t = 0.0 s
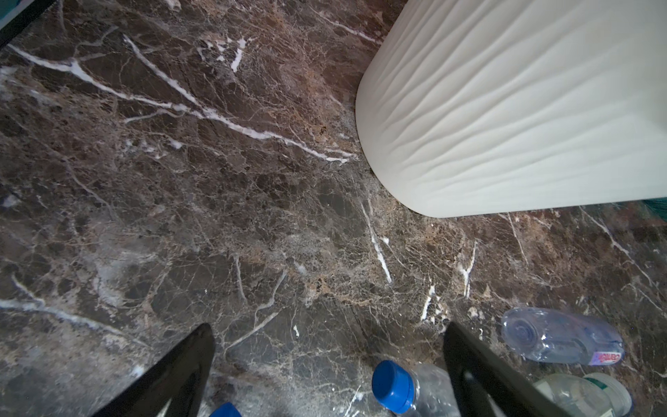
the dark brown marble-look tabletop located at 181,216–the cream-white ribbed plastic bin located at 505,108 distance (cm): 23.9
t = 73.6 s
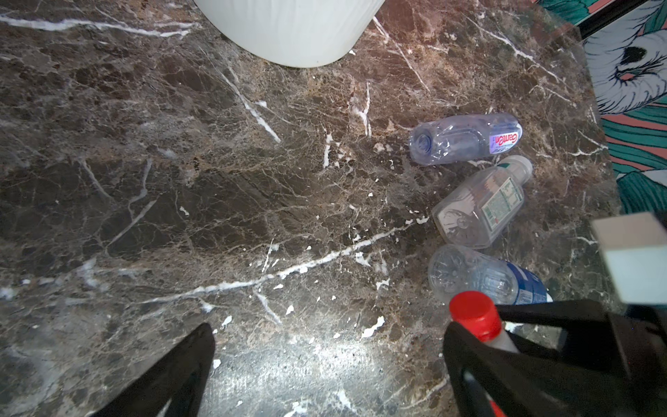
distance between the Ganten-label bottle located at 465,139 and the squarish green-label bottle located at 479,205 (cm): 7.7
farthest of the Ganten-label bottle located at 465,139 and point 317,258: Ganten-label bottle located at 465,139
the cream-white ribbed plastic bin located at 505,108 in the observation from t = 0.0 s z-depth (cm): 13.4
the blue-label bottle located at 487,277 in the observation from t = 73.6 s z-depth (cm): 24.3
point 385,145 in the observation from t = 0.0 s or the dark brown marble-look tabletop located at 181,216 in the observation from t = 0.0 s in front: dark brown marble-look tabletop located at 181,216 in the observation from t = 0.0 s
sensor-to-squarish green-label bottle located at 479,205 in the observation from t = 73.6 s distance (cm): 25.4
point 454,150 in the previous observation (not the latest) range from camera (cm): 17.6
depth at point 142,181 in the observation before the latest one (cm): 18.9
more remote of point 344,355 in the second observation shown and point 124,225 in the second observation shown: point 344,355 in the second observation shown
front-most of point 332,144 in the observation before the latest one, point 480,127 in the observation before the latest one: point 480,127 in the observation before the latest one
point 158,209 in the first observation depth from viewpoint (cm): 18.9
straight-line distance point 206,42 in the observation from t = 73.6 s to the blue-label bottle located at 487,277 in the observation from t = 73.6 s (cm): 36.6
